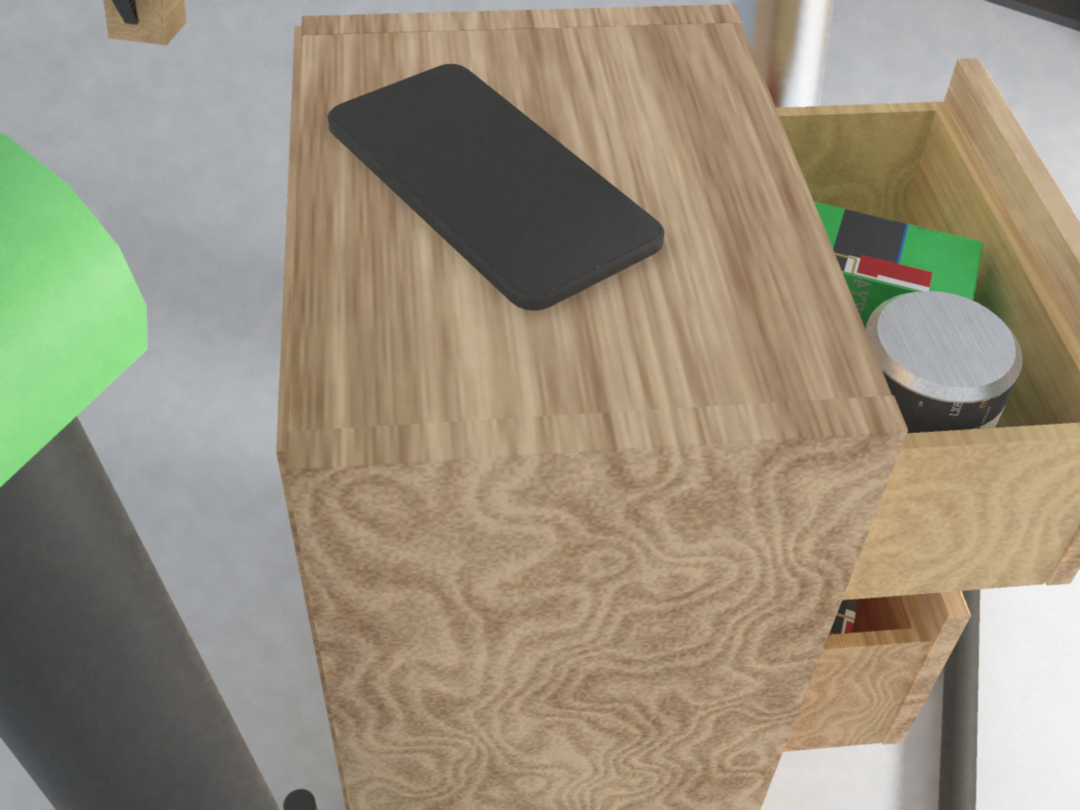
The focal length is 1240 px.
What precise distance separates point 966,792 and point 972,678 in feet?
0.303

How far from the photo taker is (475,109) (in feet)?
1.831

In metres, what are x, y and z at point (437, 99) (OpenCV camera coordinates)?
(-0.046, -0.139, 0.562)

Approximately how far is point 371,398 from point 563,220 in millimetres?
118

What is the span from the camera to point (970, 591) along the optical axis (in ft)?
3.124

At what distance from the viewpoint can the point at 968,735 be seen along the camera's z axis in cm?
87.1

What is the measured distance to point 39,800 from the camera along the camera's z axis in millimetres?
843

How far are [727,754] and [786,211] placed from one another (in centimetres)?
28.0

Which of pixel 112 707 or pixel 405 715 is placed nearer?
pixel 112 707

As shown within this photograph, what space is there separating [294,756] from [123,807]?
45.2 cm

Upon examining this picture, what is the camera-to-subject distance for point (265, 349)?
1136 millimetres

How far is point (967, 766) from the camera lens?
855 millimetres

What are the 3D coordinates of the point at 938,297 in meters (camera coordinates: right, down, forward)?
(0.174, -0.047, 0.541)

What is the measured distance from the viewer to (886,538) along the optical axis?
0.548 m

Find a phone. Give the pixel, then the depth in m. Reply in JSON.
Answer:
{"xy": [496, 185], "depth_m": 0.522}

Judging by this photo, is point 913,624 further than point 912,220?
No

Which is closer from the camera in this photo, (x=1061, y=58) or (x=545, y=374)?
(x=545, y=374)

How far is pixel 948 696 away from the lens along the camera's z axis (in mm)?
897
